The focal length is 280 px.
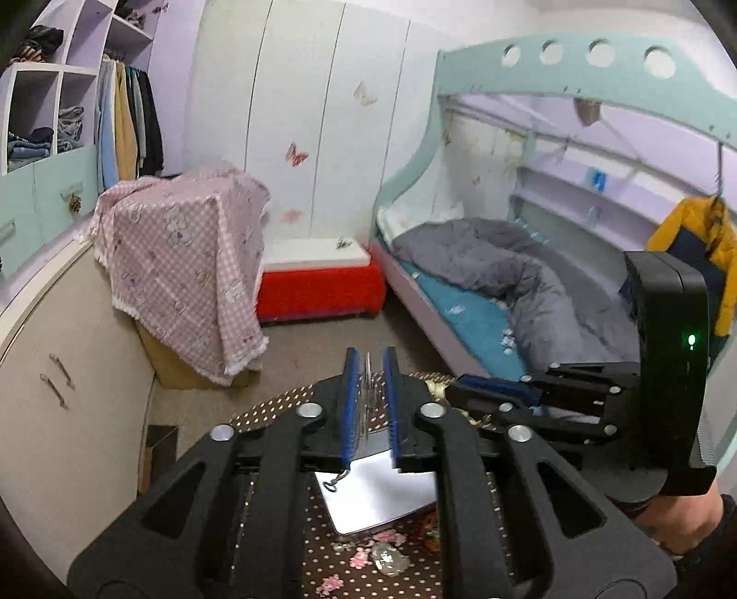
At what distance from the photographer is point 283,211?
152.1 centimetres

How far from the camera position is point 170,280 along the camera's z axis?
2.510 ft

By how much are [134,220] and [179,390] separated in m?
0.770

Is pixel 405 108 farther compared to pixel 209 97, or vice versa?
pixel 405 108

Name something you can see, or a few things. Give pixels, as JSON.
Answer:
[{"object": "tray", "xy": [383, 498]}]

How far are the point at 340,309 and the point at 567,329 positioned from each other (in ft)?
3.707

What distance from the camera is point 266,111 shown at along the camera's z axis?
1.200 m

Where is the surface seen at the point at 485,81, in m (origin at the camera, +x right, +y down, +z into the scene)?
(0.543, -0.959, 1.005)

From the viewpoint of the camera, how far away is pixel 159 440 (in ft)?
2.478

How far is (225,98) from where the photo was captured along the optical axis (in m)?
1.076

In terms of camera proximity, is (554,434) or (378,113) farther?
(378,113)

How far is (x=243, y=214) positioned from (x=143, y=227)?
46.2 centimetres

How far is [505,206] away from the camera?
6.535 ft

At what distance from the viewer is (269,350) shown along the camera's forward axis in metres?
1.337

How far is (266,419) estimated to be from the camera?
1.023ft

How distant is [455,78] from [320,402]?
167.1cm

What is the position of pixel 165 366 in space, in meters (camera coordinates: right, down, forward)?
(-0.849, 0.337, 0.924)
